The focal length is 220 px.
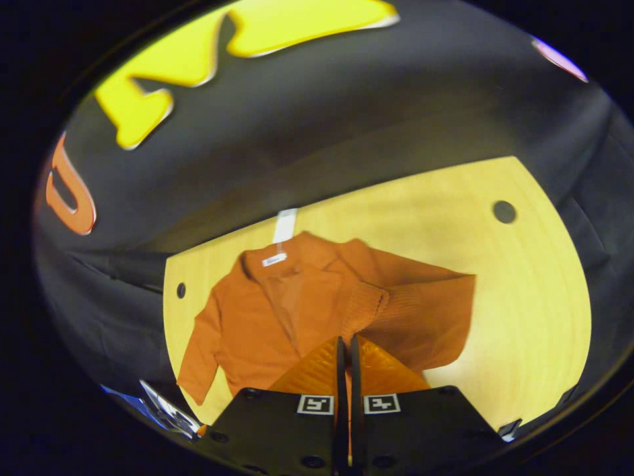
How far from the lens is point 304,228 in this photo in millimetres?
467

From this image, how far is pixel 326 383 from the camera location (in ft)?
0.272

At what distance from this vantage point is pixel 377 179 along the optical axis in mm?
424

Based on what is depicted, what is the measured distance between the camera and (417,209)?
0.387m

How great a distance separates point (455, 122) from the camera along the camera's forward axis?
0.780 ft

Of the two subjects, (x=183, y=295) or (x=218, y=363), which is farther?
(x=183, y=295)

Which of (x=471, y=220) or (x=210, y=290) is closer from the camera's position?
(x=471, y=220)

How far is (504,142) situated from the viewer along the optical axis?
27.4 centimetres

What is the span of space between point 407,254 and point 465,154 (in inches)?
11.36

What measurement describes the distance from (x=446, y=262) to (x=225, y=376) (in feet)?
1.801

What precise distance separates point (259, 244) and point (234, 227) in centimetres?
10.0

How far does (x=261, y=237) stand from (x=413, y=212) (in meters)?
0.350

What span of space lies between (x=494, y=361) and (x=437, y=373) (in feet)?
0.337

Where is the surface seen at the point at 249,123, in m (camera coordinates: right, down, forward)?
(-0.085, -0.151, 0.209)

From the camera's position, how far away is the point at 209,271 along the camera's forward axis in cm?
53.0

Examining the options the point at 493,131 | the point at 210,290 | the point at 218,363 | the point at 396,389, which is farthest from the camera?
the point at 210,290

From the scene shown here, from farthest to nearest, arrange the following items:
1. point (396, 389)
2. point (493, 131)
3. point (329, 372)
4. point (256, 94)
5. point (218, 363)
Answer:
1. point (218, 363)
2. point (493, 131)
3. point (256, 94)
4. point (329, 372)
5. point (396, 389)

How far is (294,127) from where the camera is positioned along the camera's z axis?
232 millimetres

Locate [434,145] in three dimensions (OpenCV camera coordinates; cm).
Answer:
(20.4, -19.5, 30.7)

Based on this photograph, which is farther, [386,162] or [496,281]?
[386,162]

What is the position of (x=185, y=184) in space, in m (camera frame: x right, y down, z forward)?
(-0.219, -0.098, 0.291)

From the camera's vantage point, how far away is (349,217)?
43.9cm

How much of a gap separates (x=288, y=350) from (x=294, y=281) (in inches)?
5.87
